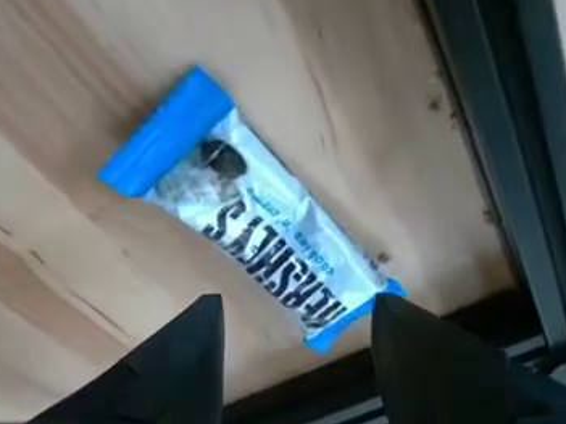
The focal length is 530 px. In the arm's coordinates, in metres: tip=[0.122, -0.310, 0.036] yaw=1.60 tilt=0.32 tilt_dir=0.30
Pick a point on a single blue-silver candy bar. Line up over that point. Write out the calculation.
Single blue-silver candy bar: pixel (250, 258)
Going straight down, the gripper lands at: (284, 222)
Offset right in the picture ≈ -0.009 m
Offset up in the picture ≈ -0.009 m
Picture right, in the arm's axes = (cos(yaw), sin(yaw)) = (cos(1.60), sin(1.60)) = (-0.029, 1.000)
Picture up, in the arm's axes = (-sin(yaw), cos(yaw)) = (-1.000, -0.029)
Move = offset right * picture right + offset up * picture up = -0.009 * (-0.029, 1.000) + (-0.009) * (-1.000, -0.029) = (0.009, -0.009) m
New position = tip + move = (0.122, -0.310) + (0.009, -0.009) = (0.131, -0.319) m
Distance to move = sqrt(0.009^2 + (-0.009)^2) = 0.013 m
Lined up before the move (within 0.02 m)? 0.013 < 0.02, so yes
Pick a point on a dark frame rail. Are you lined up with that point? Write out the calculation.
Dark frame rail: pixel (489, 145)
Going straight down, the gripper lands at: (284, 222)
Offset right in the picture ≈ 0.045 m
Offset up in the picture ≈ 0.024 m
Picture right, in the arm's axes = (cos(yaw), sin(yaw)) = (cos(1.60), sin(1.60)) = (-0.029, 1.000)
Picture up, in the arm's axes = (-sin(yaw), cos(yaw)) = (-1.000, -0.029)
Move = offset right * picture right + offset up * picture up = 0.045 * (-0.029, 1.000) + 0.024 * (-1.000, -0.029) = (-0.025, 0.044) m
New position = tip + move = (0.122, -0.310) + (-0.025, 0.044) = (0.097, -0.266) m
Distance to move = sqrt((-0.025)^2 + 0.044^2) = 0.051 m
Lined up (within 0.02 m)? 0.051 >= 0.02, so no
